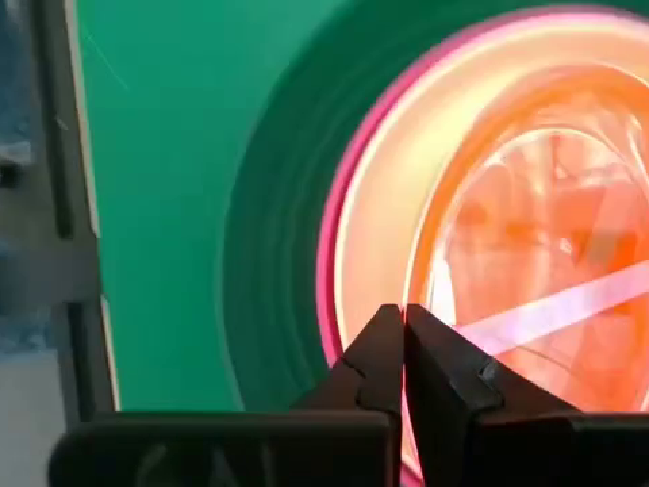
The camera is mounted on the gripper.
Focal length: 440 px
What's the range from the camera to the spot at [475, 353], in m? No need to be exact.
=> Approximately 0.08 m.
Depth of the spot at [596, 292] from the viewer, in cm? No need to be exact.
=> Approximately 15 cm.
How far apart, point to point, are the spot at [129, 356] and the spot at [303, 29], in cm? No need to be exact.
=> Approximately 15 cm.
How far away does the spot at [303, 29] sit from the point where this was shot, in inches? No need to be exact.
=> Approximately 7 in.
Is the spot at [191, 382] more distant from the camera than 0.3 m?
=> Nope.
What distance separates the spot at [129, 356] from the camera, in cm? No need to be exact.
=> Approximately 18 cm.
